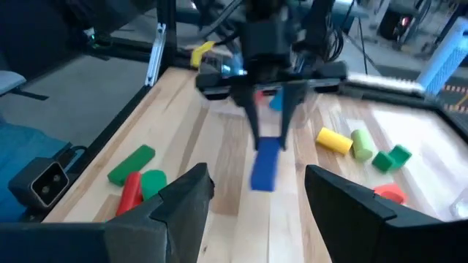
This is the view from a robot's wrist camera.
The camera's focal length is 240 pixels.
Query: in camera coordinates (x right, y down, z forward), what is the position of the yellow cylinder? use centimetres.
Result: (17.5, 1.5, 44.5)
